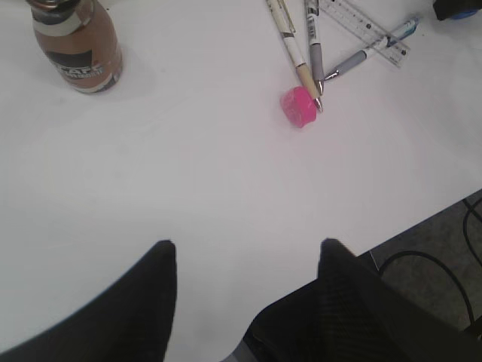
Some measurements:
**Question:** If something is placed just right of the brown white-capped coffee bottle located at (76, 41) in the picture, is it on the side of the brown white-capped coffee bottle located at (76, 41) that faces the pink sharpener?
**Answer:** yes

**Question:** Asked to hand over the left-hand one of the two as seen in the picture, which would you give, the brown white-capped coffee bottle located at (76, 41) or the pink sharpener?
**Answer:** the brown white-capped coffee bottle

